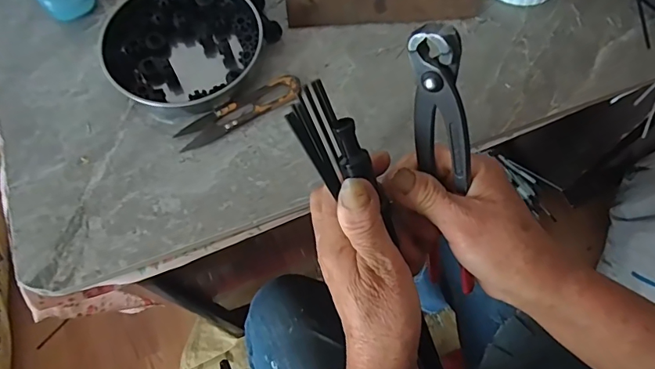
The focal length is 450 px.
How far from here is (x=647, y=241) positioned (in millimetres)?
955

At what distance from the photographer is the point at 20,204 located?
38.4 cm

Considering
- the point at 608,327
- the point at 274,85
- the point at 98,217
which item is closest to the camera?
the point at 608,327

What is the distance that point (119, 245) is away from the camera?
14.48 inches

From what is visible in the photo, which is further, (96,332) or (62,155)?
(96,332)

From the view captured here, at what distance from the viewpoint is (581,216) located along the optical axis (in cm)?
113.6

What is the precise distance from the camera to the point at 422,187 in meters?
0.273

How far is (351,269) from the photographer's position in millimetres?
257

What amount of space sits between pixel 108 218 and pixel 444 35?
0.300m

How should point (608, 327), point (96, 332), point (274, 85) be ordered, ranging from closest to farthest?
point (608, 327) → point (274, 85) → point (96, 332)

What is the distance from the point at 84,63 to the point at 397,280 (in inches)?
14.59

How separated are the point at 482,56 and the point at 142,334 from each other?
3.318ft

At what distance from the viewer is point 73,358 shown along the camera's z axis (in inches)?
41.95

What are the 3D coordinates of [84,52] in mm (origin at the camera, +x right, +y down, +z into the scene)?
(-230, -123, 451)

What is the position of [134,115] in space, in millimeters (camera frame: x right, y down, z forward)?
(-172, -60, 421)

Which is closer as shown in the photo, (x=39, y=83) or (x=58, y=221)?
(x=58, y=221)

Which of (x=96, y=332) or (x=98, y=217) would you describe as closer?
(x=98, y=217)

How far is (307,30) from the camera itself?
1.495ft

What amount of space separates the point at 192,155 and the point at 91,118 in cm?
10.3

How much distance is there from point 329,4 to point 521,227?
29.7cm

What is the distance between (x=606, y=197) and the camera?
110.1 cm

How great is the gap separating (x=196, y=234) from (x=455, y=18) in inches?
12.65

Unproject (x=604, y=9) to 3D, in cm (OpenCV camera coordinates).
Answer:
(28.0, -17.5, 45.4)
